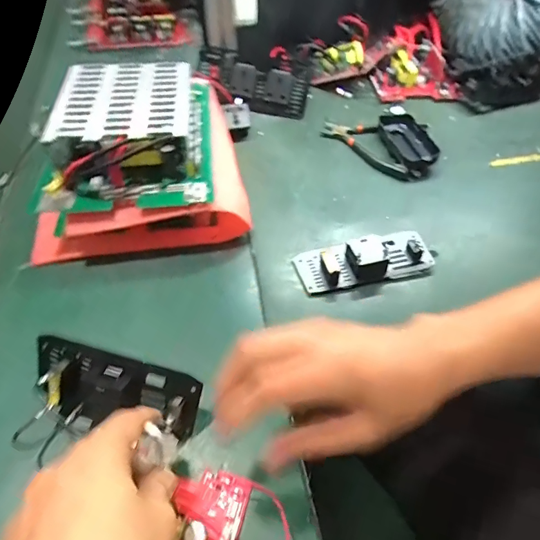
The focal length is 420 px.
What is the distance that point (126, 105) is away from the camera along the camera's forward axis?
17.58 inches

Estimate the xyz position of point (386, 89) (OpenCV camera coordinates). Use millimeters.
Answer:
(188, -290, 675)

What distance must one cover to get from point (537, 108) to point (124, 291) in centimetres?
65.1

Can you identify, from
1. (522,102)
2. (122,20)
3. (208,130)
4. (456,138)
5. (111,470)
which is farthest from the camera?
(122,20)

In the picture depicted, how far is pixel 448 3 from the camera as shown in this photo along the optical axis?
25.04 inches

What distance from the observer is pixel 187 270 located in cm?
45.4

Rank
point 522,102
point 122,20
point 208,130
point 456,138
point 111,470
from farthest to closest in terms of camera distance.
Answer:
point 122,20 → point 522,102 → point 456,138 → point 208,130 → point 111,470

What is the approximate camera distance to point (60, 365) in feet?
1.093

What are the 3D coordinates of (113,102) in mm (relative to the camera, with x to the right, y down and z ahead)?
(-171, -182, 458)

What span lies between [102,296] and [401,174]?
392 millimetres

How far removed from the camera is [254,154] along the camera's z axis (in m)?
0.576

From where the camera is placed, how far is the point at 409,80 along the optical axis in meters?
0.680

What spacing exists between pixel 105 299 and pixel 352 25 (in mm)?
611

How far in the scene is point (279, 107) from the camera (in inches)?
25.07

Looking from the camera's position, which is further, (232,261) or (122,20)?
(122,20)

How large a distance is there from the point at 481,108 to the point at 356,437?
60.3cm

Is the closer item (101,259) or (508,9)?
(101,259)

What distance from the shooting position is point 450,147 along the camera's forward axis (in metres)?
0.586

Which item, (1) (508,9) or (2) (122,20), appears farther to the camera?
(2) (122,20)

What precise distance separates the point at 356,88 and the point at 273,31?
0.649 ft

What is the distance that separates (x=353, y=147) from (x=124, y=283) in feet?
1.183

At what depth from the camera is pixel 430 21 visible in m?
0.690

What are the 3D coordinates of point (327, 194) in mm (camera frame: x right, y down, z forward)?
(72, -94, 523)
